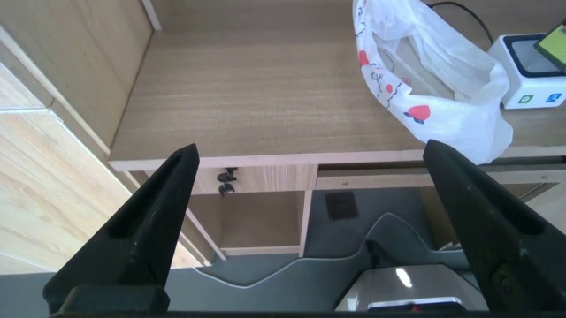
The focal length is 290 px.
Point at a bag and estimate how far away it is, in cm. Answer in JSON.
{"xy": [437, 80], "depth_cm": 51.8}
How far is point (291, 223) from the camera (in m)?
0.991
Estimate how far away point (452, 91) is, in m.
0.503
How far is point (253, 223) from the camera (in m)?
0.993
